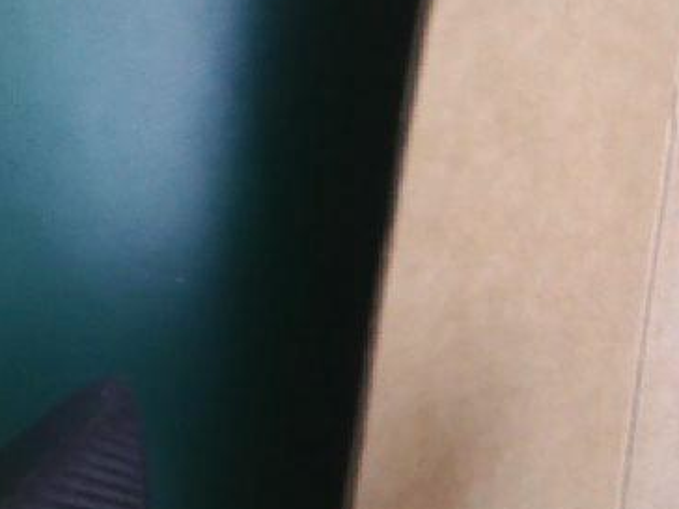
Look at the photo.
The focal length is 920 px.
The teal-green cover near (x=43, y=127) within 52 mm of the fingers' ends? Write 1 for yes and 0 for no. 0
